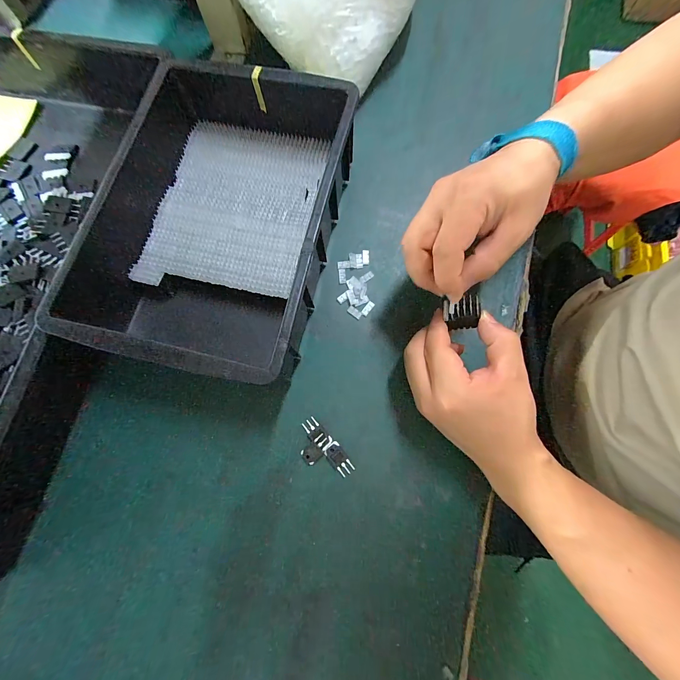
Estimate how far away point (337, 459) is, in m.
0.272
